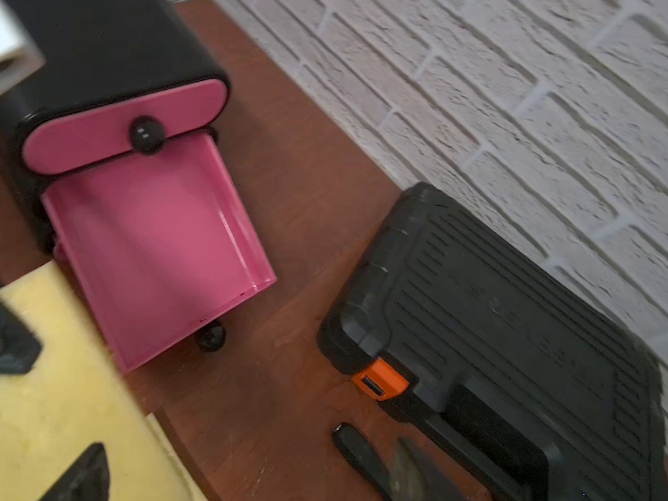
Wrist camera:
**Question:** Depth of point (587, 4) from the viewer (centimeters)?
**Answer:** Around 44.6 centimeters

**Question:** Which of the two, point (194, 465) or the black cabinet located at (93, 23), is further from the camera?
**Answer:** Point (194, 465)

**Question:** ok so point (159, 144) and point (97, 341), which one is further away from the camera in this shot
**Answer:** Point (159, 144)

